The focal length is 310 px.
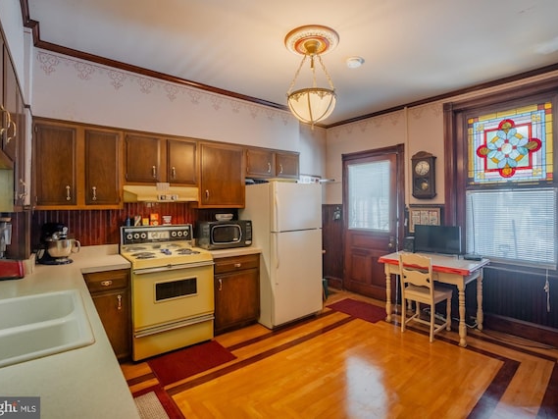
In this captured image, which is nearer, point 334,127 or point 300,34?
point 300,34

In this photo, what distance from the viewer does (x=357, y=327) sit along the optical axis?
348 centimetres

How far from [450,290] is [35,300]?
359 cm

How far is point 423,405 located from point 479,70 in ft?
10.1

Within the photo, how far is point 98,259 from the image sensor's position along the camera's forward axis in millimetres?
2883

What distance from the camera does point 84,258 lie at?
2.94 metres

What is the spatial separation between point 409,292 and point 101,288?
2.97 meters

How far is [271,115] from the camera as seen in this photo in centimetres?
407

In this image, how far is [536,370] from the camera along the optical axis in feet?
8.28

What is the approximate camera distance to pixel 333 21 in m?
2.26

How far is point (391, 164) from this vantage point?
167 inches

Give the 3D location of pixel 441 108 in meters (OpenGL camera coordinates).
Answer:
(1.99, 1.23, -3.73)

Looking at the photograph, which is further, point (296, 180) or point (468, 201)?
point (296, 180)

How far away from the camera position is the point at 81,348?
3.65ft

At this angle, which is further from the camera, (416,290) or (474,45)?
(416,290)

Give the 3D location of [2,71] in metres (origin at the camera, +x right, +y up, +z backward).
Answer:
(-1.18, 0.59, -1.35)

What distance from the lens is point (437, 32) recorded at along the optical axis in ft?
7.85

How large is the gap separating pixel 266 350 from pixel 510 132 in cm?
340

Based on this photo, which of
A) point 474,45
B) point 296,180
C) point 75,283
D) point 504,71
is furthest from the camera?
point 296,180

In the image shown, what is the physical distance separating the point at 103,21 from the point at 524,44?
3363mm

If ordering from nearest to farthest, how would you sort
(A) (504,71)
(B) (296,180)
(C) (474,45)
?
1. (C) (474,45)
2. (A) (504,71)
3. (B) (296,180)

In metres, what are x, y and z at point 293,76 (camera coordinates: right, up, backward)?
(0.15, 1.38, -3.20)

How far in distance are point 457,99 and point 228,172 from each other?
2.83 metres
